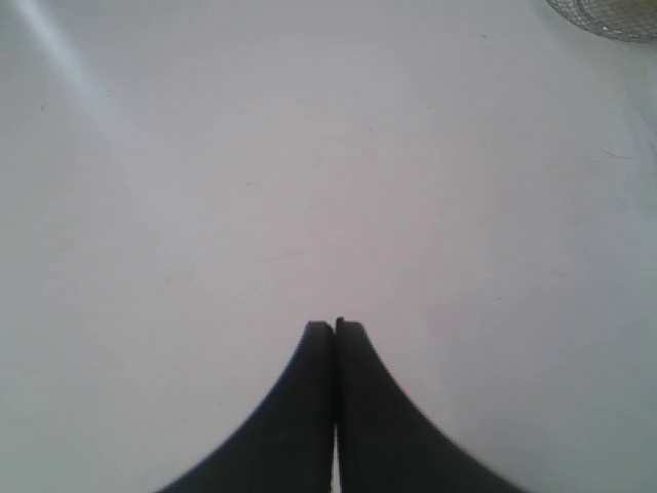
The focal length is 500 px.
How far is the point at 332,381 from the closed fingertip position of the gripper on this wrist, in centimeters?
3.1

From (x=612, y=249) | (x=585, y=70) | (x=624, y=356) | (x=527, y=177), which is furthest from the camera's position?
(x=585, y=70)

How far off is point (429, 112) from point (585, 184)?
0.106 metres

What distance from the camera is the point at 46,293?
0.294 metres

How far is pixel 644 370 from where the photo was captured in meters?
0.202

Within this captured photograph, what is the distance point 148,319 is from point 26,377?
0.065 m

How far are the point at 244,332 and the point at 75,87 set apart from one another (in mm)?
316

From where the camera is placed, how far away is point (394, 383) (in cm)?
8.9

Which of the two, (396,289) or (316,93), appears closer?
(396,289)

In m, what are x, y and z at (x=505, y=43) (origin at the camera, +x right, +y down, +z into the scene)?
(0.126, -0.127, 0.360)

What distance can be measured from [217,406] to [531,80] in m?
0.270

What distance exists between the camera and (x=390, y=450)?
0.068 meters

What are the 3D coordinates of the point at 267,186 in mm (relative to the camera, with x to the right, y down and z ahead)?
(-37, -23, 315)

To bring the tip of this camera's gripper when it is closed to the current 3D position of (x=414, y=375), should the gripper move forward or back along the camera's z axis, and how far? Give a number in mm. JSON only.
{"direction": "forward", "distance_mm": 99}

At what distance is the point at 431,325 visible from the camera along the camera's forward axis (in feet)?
0.763

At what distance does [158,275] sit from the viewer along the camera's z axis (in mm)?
285

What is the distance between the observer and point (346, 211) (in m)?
0.288

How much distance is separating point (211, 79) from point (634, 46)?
301mm

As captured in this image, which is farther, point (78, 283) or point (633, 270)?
point (78, 283)

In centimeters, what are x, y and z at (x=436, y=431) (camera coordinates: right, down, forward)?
(1.6, 3.0, 7.4)

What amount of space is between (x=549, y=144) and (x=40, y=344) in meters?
0.300

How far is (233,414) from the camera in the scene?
225mm

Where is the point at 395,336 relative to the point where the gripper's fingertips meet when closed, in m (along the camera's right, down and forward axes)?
(0.030, 0.020, 0.113)

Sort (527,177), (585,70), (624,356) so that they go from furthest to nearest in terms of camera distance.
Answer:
(585,70) > (527,177) > (624,356)

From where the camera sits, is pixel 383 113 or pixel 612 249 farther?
pixel 383 113

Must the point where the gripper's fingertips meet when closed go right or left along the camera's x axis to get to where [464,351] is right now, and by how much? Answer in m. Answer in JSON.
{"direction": "right", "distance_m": 0.058}

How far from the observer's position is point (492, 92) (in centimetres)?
32.9
